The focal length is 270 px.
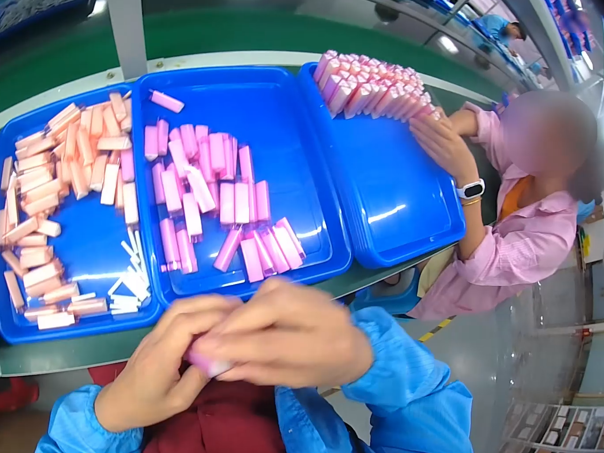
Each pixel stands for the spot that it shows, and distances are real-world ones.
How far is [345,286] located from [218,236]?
19.1 cm

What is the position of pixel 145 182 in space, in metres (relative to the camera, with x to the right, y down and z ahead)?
(-0.178, -0.054, 0.272)

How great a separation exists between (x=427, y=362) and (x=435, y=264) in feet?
1.98

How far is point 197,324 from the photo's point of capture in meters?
0.17

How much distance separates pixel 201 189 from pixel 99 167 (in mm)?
137

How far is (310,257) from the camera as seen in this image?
35.4 centimetres

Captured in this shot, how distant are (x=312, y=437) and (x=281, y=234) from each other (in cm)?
23.1

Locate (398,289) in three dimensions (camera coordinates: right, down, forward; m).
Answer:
(0.439, 0.272, 1.133)

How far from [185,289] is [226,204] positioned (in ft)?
0.37

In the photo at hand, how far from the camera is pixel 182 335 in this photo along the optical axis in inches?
6.49

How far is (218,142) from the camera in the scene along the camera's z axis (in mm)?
309

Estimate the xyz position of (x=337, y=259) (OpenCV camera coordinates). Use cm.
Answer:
(4.8, 4.4, 36.3)

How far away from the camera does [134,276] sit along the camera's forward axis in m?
0.26

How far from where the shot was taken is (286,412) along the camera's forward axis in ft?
0.78

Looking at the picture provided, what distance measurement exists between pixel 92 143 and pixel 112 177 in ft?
0.20

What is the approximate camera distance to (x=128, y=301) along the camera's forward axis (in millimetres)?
251

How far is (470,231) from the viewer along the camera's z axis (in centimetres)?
45.8

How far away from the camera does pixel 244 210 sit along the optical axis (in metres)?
0.32
